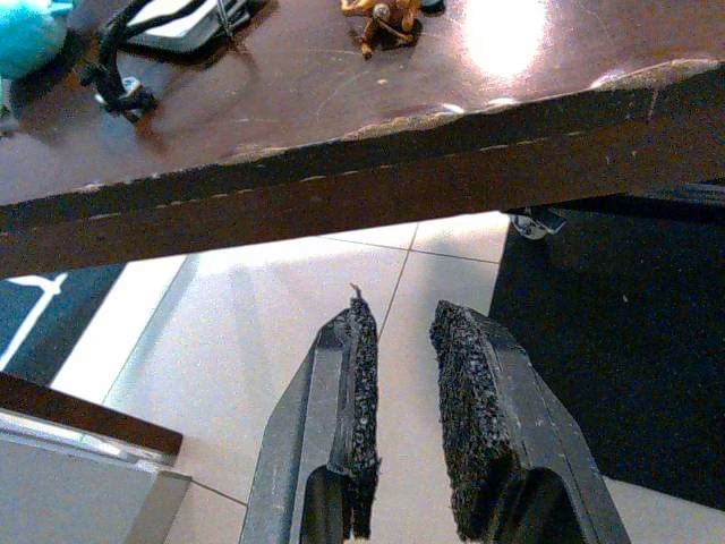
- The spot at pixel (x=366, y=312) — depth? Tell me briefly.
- About 10.1 cm from the camera.
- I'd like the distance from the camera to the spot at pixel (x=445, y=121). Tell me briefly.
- 15.5 cm.
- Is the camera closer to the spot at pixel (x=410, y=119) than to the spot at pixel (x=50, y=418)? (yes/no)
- Yes
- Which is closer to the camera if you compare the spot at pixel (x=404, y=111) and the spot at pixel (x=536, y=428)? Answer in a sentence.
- The spot at pixel (x=536, y=428) is closest.
